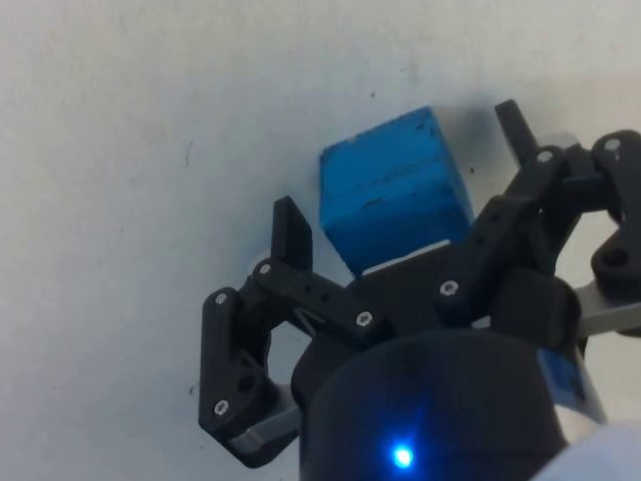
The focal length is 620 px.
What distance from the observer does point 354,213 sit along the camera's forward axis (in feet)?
0.731

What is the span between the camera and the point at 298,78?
0.789 feet

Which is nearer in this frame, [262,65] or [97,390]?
[262,65]

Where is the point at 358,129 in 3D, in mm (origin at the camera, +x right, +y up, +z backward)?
(15, 45, -255)

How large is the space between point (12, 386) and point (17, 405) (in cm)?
2.0

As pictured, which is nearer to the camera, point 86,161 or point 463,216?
point 463,216

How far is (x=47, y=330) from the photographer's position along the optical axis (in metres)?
0.341

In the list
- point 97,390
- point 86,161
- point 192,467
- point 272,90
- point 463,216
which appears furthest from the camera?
point 192,467

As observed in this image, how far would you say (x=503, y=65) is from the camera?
23.8 cm

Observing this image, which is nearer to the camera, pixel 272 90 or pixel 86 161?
pixel 272 90

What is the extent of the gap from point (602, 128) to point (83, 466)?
39.5 cm

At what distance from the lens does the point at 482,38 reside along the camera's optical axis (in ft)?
0.757

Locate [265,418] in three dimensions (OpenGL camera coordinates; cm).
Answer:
(-1.4, -4.5, -15.5)

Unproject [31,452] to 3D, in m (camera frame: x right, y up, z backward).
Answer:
(-0.199, -0.146, -0.428)

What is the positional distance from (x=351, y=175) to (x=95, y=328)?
0.606 ft

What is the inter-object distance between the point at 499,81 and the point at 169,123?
0.132m

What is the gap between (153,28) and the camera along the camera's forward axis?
22.8 centimetres

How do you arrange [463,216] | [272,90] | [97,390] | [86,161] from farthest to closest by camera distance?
[97,390] > [86,161] > [272,90] > [463,216]

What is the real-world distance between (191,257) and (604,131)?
19.3cm

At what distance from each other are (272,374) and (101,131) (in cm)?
17.9

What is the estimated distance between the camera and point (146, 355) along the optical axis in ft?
1.167

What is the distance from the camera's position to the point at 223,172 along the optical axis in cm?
27.0

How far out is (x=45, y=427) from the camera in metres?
0.407
